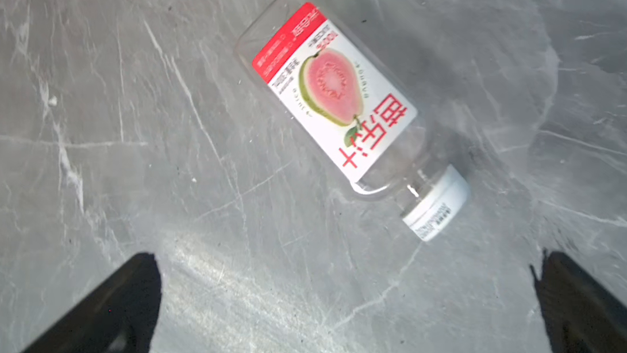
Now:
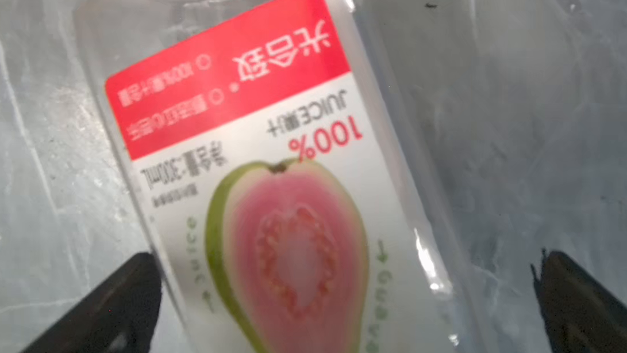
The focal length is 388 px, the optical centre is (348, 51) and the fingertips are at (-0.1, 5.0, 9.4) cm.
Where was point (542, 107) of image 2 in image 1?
[424, 46]
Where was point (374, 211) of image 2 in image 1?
[350, 54]
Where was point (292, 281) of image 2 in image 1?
[333, 87]
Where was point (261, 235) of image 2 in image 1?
[318, 78]
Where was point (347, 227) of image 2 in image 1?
[343, 62]
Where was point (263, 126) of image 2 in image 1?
[307, 45]
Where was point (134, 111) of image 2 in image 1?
[264, 66]
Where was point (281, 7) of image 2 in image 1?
[301, 10]
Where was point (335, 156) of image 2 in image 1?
[332, 44]
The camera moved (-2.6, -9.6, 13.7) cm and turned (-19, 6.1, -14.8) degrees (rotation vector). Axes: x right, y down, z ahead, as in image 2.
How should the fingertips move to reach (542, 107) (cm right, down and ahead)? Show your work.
In image 1: (424, 46)
Lens distortion: small
Without the rotation = (424, 46) rotated by (19, -6.1, 14.8) degrees = (401, -70)
Shift in y = -70 − 107 = -177 px
Pixels from centre = -70 − 51 = -121 px
Depth = (focal length × move down − pixels from centre × move ahead) ÷ shift = (388 × (-9.6) − (-121) × 13.7) ÷ (-177) = (-3724.8 − (-1657.7)) ÷ (-177) = -2067.1 ÷ (-177) = 11.7 cm
Right of the camera = (x − centre x) × depth ÷ focal length = (542 − 348) × 11.7 ÷ 388 = 5.8 cm
Down from the camera = (y − centre y) × depth ÷ focal length = (107 − 51) × 11.7 ÷ 388 = 1.7 cm
Offset = (right, down, depth) − fingertips = (5.8, 1.7, 11.7) − (-0.1, 5.0, 9.4) = (5.9, -3.3, 2.3) cm
Is that point where the fingertips would close? no
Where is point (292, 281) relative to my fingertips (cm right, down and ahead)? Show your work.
In image 1: (333, 87)
Lens distortion: small
Without the rotation = (333, 87) rotated by (19, -6.1, 14.8) degrees = (298, -53)
Shift in y = -53 − 281 = -334 px
Pixels from centre = -53 − 51 = -104 px
Depth = (focal length × move down − pixels from centre × move ahead) ÷ shift = (388 × (-9.6) − (-104) × 13.7) ÷ (-334) = (-3724.8 − (-1424.8)) ÷ (-334) = -2300 ÷ (-334) = 6.9 cm
Right of the camera ≈ -1.0 cm
Down from the camera ≈ 3.8 cm
Offset = (right, down, depth) − fingertips = (-1.0, 3.8, 6.9) − (-0.1, 5.0, 9.4) = (-0.9, -1.2, -2.5) cm
Is that point where the fingertips would close? no
